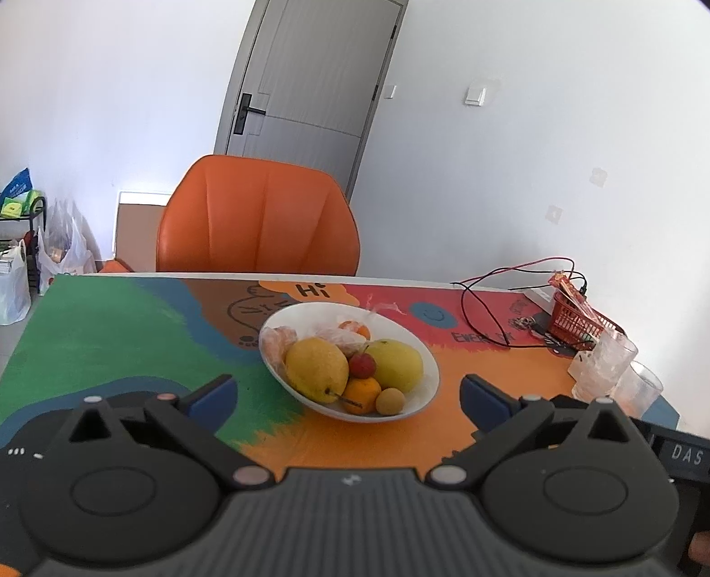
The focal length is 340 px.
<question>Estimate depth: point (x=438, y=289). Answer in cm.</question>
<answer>73.3 centimeters or so.</answer>
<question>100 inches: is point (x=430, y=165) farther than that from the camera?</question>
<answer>No.</answer>
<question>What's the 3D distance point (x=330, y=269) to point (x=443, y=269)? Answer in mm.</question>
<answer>approx 715 millimeters</answer>
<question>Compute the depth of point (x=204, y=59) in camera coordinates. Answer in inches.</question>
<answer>I'd estimate 52.0 inches.</answer>
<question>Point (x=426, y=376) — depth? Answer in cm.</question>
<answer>Point (x=426, y=376) sits about 36.7 centimeters away.</answer>
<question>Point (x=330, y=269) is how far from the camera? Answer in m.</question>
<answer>Depth: 0.803 meters.</answer>
